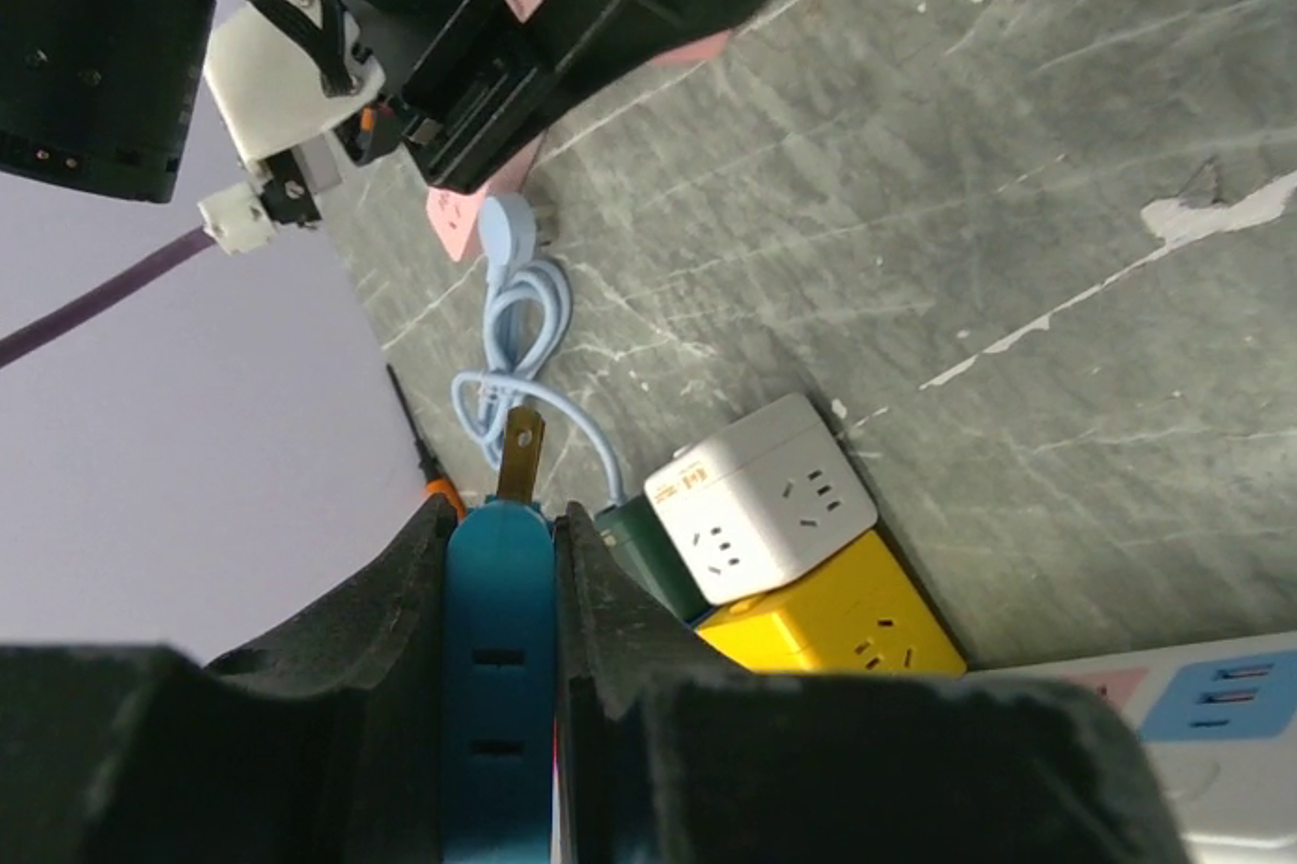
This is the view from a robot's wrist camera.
Query: Is the white cube socket at (760, 499) under 40 millimeters wide?
Result: No
Query: Along the camera's axes, how far is it from the yellow cube socket at (848, 620) to the white cube socket at (760, 499) in each of left/right, up/down and forward/back?
Result: Left by 28 millimeters / up by 41 millimeters / forward by 7 millimeters
